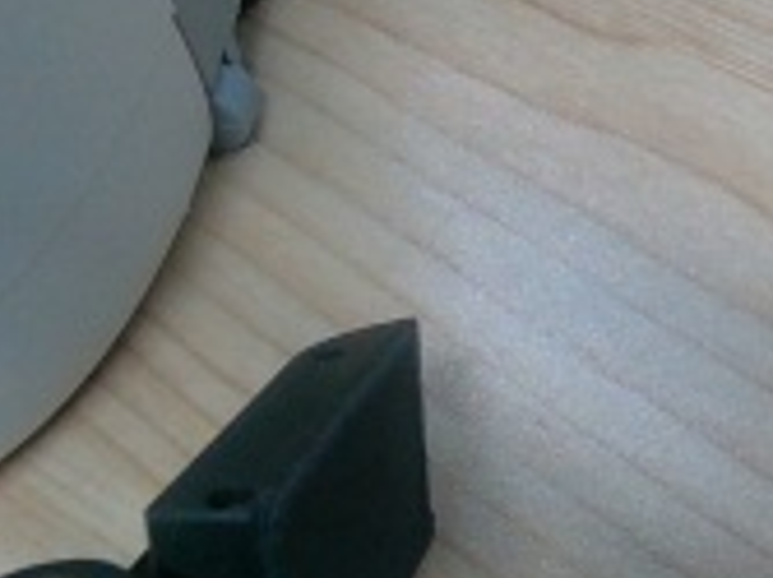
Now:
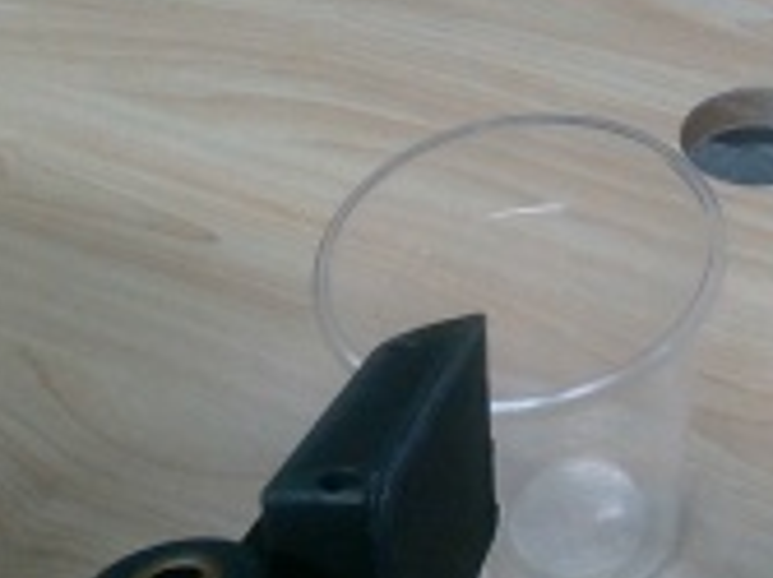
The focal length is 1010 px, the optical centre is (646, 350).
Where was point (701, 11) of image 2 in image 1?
out of view
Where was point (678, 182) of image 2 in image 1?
out of view
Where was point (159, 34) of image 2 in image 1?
out of view
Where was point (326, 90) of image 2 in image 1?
out of view
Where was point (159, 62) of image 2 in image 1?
out of view
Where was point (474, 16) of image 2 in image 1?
out of view
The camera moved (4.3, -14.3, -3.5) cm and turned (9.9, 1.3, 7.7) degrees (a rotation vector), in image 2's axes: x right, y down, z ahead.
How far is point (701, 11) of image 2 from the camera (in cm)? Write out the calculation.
Match in image 1: out of view, so can't triangulate
Depth by eye ≈ 37.6 cm
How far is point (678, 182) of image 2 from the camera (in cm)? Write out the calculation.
Match in image 1: out of view, so can't triangulate
Depth by eye ≈ 18.2 cm
